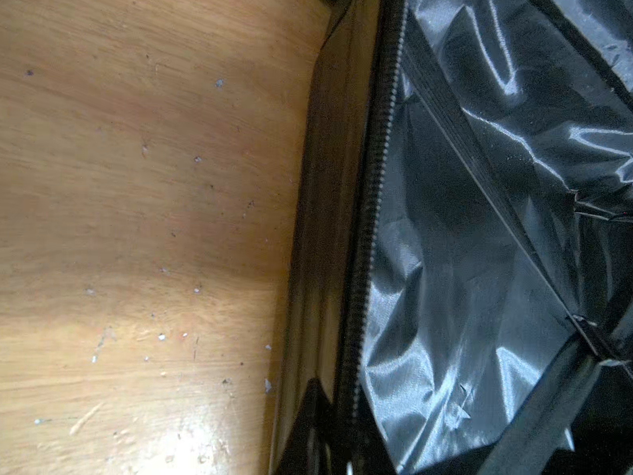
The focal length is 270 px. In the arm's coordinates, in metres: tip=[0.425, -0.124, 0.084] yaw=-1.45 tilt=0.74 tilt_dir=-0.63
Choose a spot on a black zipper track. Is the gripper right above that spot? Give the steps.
Black zipper track: at (354, 343)
Where the gripper would land: (256, 331)
Gap right in the picture ~ -0.005 m (measured in the arm's xy plane; from this camera angle, the point appears right of the landing spot)
Gap up in the picture ~ 0.023 m (measured in the arm's xy plane; from this camera angle, the point appears below the landing spot)
Picture right, in the arm's axes = (cos(yaw), sin(yaw)) = (cos(-1.45), sin(-1.45)) = (0.121, -0.993)
Picture up, in the arm's axes = (-sin(yaw), cos(yaw)) = (0.993, 0.121)
Move = gap right * picture right + gap up * picture up = -0.005 * (0.121, -0.993) + 0.023 * (0.993, 0.121) = (0.022, 0.008) m
New position = tip + move = (0.425, -0.124) + (0.022, 0.008) = (0.447, -0.116) m
Length of the move = sqrt(0.022**2 + 0.008**2) = 0.023 m
Lined up (within 0.02 m)? 0.023 >= 0.02, so no
